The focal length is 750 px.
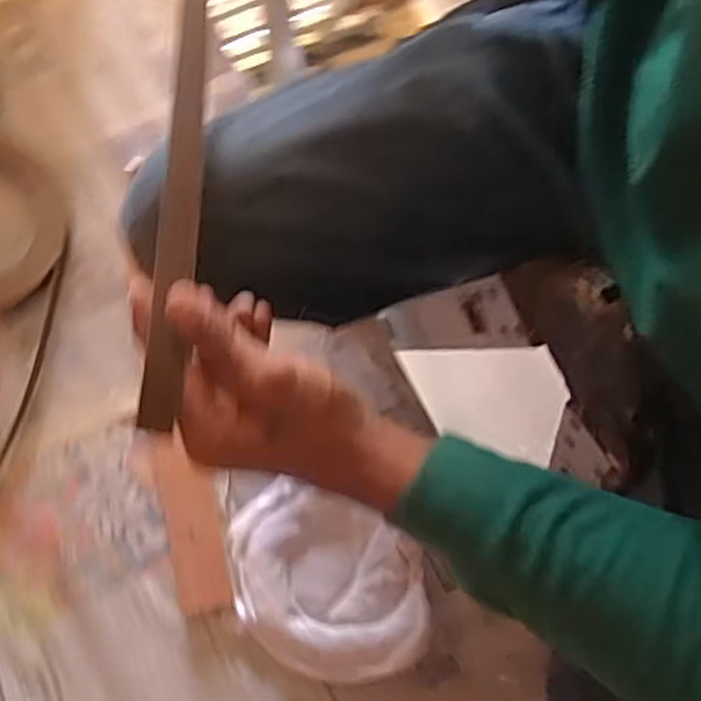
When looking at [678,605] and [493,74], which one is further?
[493,74]

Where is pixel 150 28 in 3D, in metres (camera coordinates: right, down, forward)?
(-0.244, -0.390, 0.866)

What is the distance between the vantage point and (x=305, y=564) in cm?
72.9

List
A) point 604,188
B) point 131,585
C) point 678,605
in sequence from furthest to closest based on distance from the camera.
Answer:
1. point 131,585
2. point 604,188
3. point 678,605

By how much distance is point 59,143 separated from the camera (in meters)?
0.829

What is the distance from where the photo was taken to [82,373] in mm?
763

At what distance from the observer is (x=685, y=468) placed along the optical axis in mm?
464

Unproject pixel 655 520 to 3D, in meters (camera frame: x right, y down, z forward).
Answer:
(0.148, 0.084, 0.401)

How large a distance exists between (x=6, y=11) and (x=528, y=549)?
86.7 centimetres

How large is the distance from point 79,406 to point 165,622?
9.20 inches

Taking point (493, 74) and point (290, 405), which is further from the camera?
point (493, 74)

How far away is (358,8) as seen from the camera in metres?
1.694

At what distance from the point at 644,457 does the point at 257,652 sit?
0.420 meters

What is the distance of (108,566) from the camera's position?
72.1 centimetres

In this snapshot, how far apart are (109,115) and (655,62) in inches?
24.33

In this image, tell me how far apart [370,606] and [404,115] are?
46.7 cm

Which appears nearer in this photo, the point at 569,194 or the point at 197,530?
the point at 569,194

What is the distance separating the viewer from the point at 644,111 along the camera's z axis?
438 millimetres

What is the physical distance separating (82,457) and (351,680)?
339 mm

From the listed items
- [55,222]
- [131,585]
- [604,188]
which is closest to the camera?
[604,188]

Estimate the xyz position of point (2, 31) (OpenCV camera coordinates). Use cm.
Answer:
(-42.5, -39.0, 84.8)

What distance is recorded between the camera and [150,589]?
0.719 meters

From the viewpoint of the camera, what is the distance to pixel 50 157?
2.700ft
